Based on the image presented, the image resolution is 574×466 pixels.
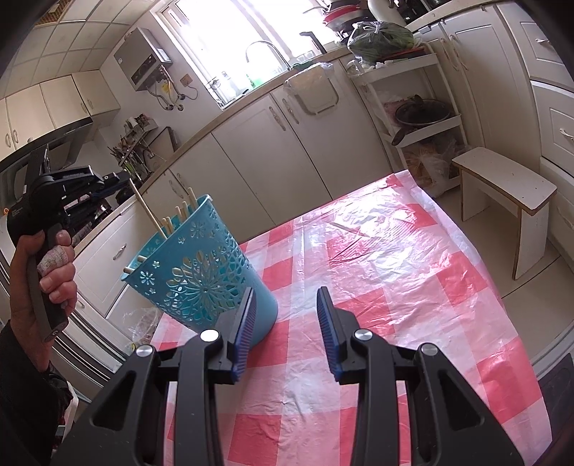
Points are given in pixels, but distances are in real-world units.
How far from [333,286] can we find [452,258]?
0.450 ft

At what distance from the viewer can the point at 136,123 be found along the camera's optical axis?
1.318 metres

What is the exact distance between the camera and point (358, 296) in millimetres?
214

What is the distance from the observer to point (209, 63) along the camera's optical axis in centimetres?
121.3

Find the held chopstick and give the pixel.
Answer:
[147, 210]

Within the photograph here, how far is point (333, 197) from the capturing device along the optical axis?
1.163 m

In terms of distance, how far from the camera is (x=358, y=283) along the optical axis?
0.746 feet

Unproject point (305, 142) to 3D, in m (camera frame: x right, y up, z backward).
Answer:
(0.090, 0.474, -0.993)

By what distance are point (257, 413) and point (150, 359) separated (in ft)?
0.528

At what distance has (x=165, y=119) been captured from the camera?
141.7 cm

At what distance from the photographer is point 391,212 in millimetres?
280

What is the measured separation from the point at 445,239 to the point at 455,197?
810mm

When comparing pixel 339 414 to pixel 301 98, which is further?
pixel 301 98

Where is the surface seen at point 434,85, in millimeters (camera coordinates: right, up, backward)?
(668, 699, -634)

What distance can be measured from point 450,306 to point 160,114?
80.37 inches

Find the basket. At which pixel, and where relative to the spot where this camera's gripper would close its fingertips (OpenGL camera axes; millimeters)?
[201, 272], offset (-71, 10, -41)

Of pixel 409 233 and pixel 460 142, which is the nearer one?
pixel 409 233

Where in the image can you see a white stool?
[502,186]

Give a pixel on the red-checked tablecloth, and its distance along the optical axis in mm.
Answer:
(395,269), 210 mm

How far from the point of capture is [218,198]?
1234mm

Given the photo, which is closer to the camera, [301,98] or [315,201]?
[301,98]
